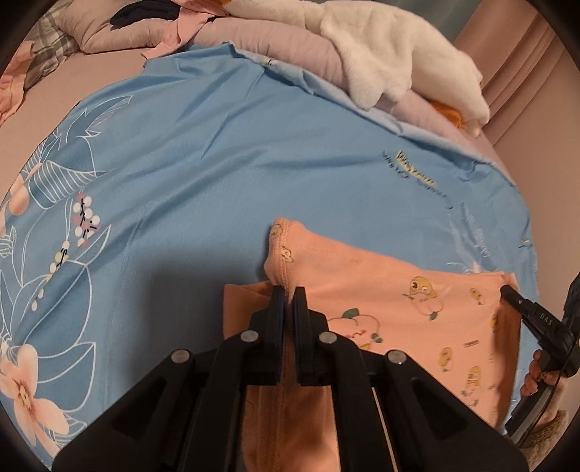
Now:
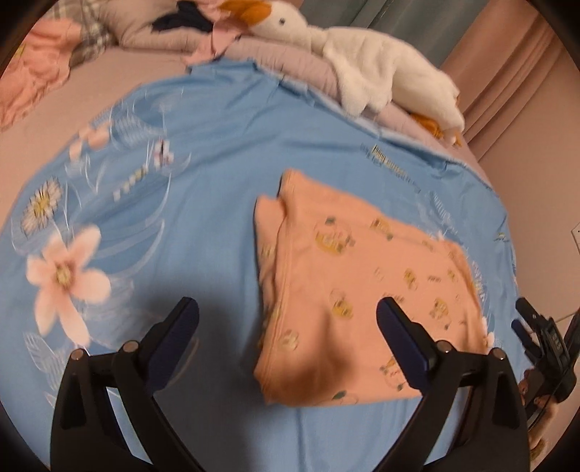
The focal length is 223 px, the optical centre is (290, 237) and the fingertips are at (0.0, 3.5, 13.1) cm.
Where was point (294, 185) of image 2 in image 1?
[290, 250]
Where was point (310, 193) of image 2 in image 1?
[316, 258]
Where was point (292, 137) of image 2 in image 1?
[282, 154]
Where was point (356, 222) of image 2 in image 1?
[386, 294]
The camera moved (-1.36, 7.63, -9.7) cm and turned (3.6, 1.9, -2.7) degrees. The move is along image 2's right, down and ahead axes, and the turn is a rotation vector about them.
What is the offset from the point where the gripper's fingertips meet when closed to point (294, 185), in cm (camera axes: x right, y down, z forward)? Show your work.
Match in image 1: (290, 250)
Lens distortion: small
Without the rotation = (290, 250) rotated by (-3.6, -1.9, 2.7) degrees = (282, 264)
Shift in y = 264 − 185 = 79 px
Pixels from centre = 264 − 237 = 27 px
Depth = (focal length × move down − pixels from centre × move ahead) ÷ shift = (223 × 7.63 − 27 × (-9.7)) ÷ 79 = (1701.49 − (-261.9)) ÷ 79 = 1963.39 ÷ 79 = 24.9 cm
Right of the camera = (x − centre x) × depth ÷ focal length = (294 − 290) × 24.9 ÷ 223 = 0.4 cm
Down from the camera = (y − centre y) × depth ÷ focal length = (185 − 237) × 24.9 ÷ 223 = -5.8 cm
From the fingertips = (right, down, depth) − fingertips = (0.4, -5.8, 24.9) − (0.0, 3.5, 13.1) = (0.4, -9.3, 11.8) cm
Would the fingertips close on that exact spot? no
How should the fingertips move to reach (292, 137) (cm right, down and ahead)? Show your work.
Match in image 1: (282, 154)
Lens distortion: too large to triangulate
Depth ≈ 28.8 cm
Right of the camera ≈ 0.2 cm
Down from the camera ≈ -13.9 cm
From the fingertips = (right, down, depth) − fingertips = (0.2, -13.9, 28.8) − (0.0, 3.5, 13.1) = (0.2, -17.4, 15.7) cm
Would the fingertips close on that exact spot? no
